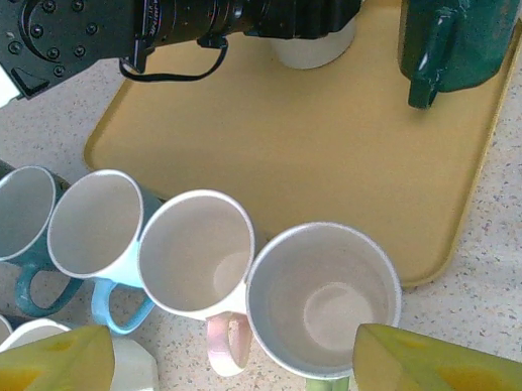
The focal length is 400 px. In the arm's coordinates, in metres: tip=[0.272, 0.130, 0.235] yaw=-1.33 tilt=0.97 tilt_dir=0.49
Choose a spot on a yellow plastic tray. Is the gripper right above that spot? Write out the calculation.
Yellow plastic tray: pixel (306, 152)
Going straight down, the gripper lands at: (315, 369)
Error right in the picture ≈ -0.005 m
Error up in the picture ≈ 0.186 m
Picture right, in the arm's axes = (cos(yaw), sin(yaw)) = (cos(-1.33), sin(-1.33)) = (0.238, -0.971)
Picture up, in the arm's axes = (-sin(yaw), cos(yaw)) = (0.971, 0.238)
Move = error right * picture right + error up * picture up = -0.005 * (0.238, -0.971) + 0.186 * (0.971, 0.238) = (0.179, 0.049) m
Target = tip + move = (0.272, 0.130) + (0.179, 0.049) = (0.451, 0.179) m
Length of the move = sqrt(0.179^2 + 0.049^2) = 0.186 m
Lined up (within 0.02 m)? 0.186 >= 0.02, so no
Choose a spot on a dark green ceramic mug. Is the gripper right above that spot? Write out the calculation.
Dark green ceramic mug: pixel (461, 12)
Going straight down, the gripper lands at: (315, 369)
Error right in the picture ≈ 0.120 m
Error up in the picture ≈ 0.221 m
Picture right, in the arm's axes = (cos(yaw), sin(yaw)) = (cos(-1.33), sin(-1.33)) = (0.238, -0.971)
Picture up, in the arm's axes = (-sin(yaw), cos(yaw)) = (0.971, 0.238)
Move = error right * picture right + error up * picture up = 0.120 * (0.238, -0.971) + 0.221 * (0.971, 0.238) = (0.243, -0.064) m
Target = tip + move = (0.272, 0.130) + (0.243, -0.064) = (0.515, 0.066) m
Length of the move = sqrt(0.243^2 + (-0.064)^2) = 0.251 m
Lined up (within 0.02 m)? 0.251 >= 0.02, so no
